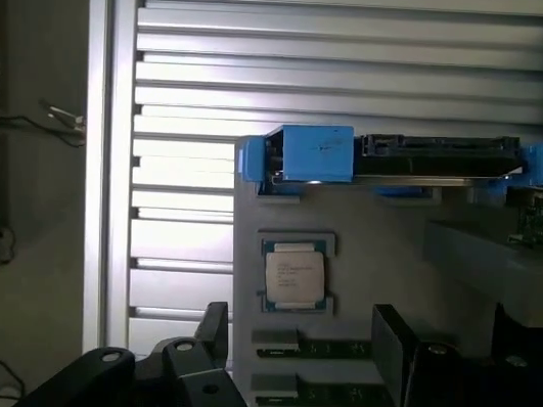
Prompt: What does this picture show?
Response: It shows a view from above of a grey plate holding computer parts on a slatted silver surface, with black gripper parts at the bottom edge.

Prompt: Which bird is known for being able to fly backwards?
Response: The hummingbird

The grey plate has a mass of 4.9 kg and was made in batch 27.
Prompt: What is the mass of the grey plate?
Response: The grey plate has a mass of 4.9 kg.

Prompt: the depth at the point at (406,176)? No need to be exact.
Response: 15 centimeters

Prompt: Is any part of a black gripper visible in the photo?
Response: Yes, black gripper parts can be seen along the bottom edge.

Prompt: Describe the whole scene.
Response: A grey plate with a square processor chip, green circuit boards and a blue and black device sits on a ridged silver metal surface. Black gripper parts reach in from the bottom, and a darker floor with some cables is visible on the left.

